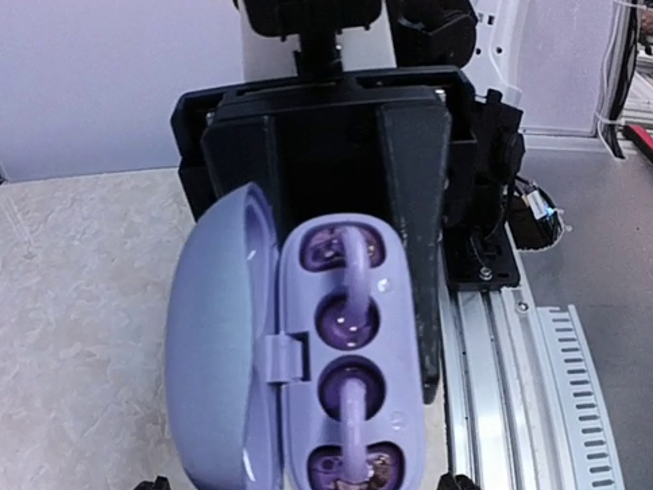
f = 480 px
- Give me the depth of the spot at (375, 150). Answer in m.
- 0.143 meters
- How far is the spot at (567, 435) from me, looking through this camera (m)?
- 0.302 meters
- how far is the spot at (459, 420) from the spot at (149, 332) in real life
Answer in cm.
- 27.7 centimeters
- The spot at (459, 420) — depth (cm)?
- 32.4 centimeters
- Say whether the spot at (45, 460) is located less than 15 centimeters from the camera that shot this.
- no
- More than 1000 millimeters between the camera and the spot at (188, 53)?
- no
